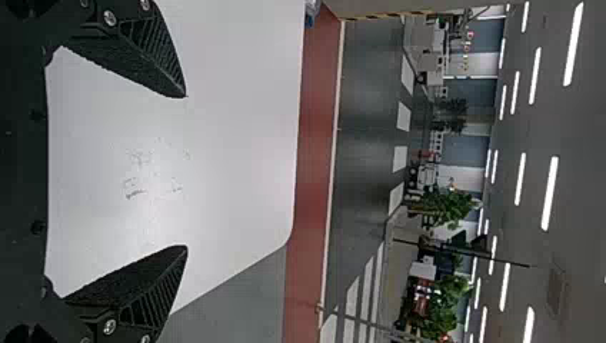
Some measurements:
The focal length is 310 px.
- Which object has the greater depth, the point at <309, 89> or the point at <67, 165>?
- the point at <309, 89>
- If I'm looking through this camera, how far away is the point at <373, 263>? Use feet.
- 18.9ft
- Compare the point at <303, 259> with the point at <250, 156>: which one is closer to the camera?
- the point at <250, 156>
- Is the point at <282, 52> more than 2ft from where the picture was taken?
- no
